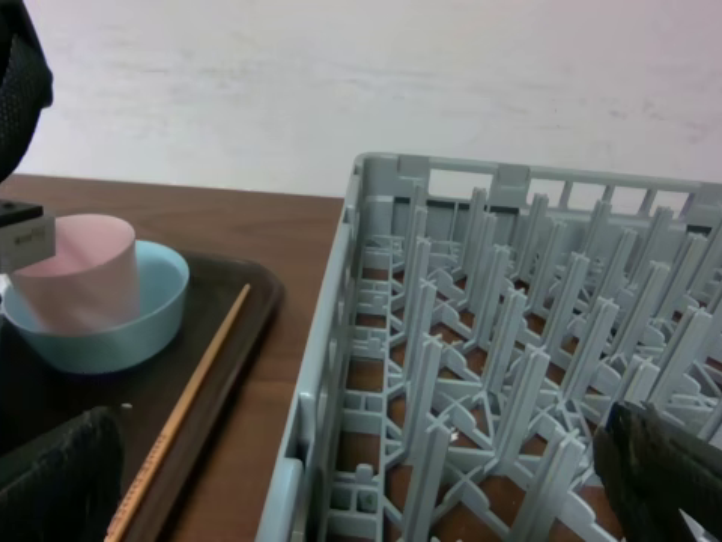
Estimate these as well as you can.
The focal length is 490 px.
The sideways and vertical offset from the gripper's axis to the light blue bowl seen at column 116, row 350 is 152 mm left and 105 mm down.
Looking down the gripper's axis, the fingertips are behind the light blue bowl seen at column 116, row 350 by 188 mm.
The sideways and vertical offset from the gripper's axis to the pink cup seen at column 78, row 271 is 156 mm left and 45 mm down.
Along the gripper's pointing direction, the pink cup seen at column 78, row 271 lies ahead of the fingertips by 177 mm.
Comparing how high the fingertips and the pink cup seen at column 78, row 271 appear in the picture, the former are lower.
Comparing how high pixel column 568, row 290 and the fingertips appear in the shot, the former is higher.
